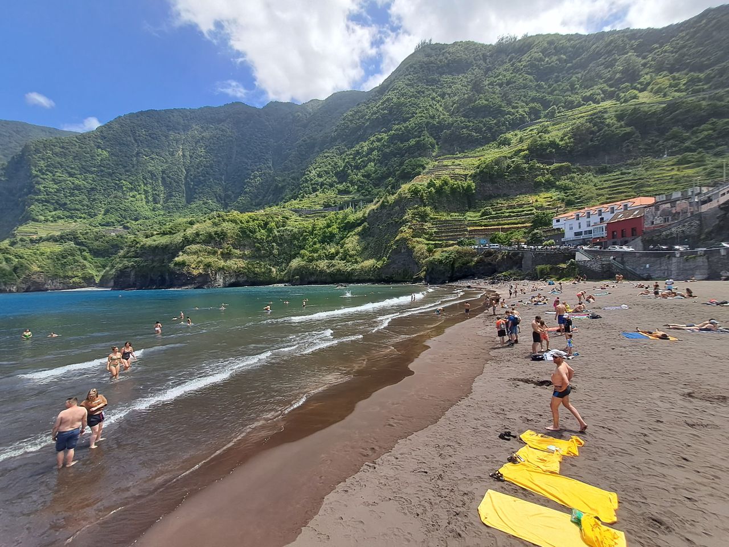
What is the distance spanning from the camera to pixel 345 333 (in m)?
22.6

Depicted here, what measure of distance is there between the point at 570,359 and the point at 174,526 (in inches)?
510

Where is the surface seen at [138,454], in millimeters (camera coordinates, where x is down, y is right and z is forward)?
(4374, -5462, 7926)

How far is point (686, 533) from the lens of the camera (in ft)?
13.1

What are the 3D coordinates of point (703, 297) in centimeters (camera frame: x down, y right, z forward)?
(167, 2399, 2322)

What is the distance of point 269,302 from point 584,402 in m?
45.2

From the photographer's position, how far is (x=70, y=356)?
19.2m

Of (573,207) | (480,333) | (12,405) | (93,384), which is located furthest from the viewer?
(573,207)

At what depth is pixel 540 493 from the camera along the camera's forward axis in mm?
5043

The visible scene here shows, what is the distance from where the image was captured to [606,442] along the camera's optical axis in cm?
639

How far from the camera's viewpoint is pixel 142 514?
5.84 m

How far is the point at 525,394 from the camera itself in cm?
956

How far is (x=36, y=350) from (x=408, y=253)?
66858 millimetres

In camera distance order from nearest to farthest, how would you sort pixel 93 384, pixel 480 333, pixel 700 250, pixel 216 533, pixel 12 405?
1. pixel 216 533
2. pixel 12 405
3. pixel 93 384
4. pixel 480 333
5. pixel 700 250

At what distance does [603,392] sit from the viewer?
8953mm

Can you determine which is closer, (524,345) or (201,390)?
(201,390)

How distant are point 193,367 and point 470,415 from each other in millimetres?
12978

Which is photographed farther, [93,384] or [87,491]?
[93,384]

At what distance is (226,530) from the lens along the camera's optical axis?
5266 mm

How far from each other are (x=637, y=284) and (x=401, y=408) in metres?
38.1

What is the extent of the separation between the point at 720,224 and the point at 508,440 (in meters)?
48.9

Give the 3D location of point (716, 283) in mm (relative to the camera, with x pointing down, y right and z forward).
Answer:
(941, 33205, 30938)

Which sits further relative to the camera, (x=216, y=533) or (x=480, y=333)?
(x=480, y=333)
